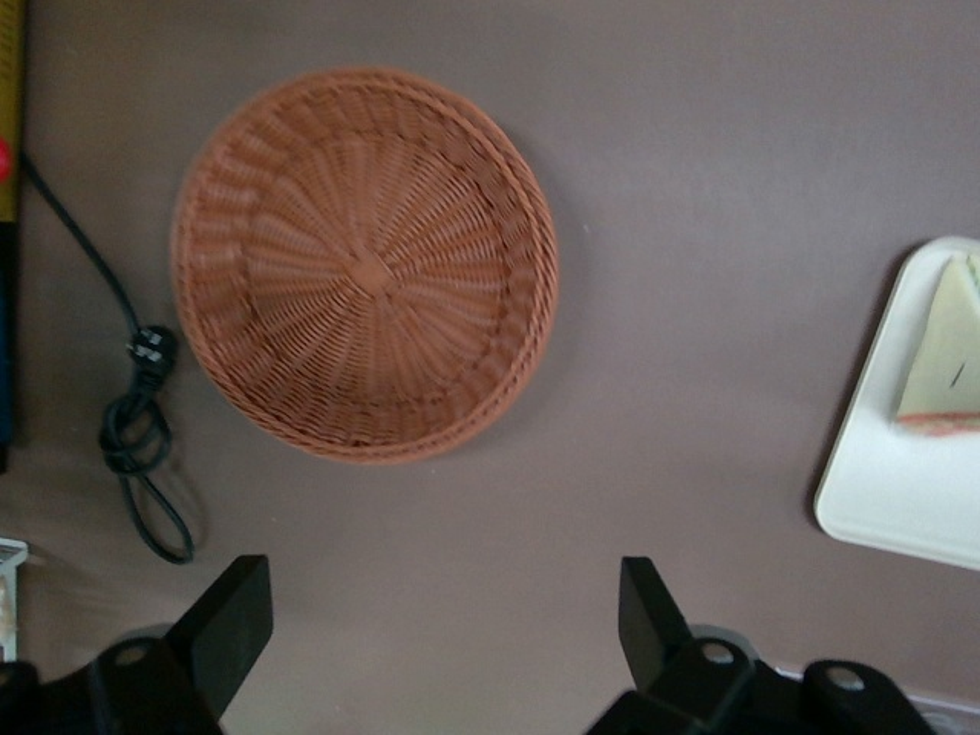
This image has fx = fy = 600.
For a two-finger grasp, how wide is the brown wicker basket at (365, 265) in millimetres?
291 mm
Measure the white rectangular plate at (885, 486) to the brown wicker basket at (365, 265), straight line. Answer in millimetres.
485 mm
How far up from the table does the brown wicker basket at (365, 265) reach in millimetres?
60 mm
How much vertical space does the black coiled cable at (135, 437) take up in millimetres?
28 mm
